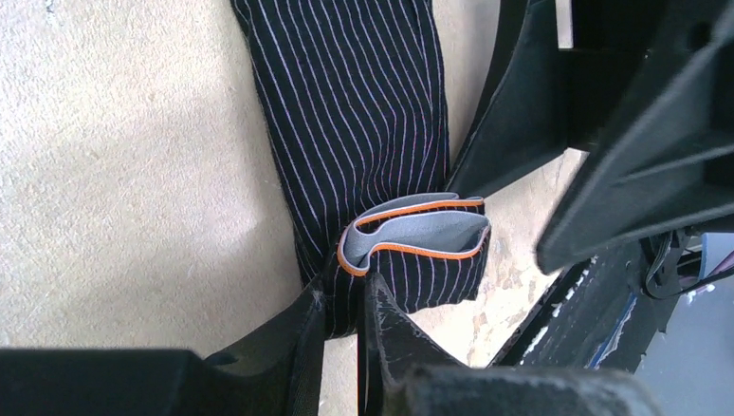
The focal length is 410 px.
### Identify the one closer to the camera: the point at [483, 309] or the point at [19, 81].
the point at [19, 81]

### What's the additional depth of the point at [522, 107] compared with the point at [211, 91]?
4.4 cm

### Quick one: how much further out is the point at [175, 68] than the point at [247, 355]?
5.8 cm

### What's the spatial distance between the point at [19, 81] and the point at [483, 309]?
21.5 cm

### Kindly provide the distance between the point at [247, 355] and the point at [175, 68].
10.1 cm

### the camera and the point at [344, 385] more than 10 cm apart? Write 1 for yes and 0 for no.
1

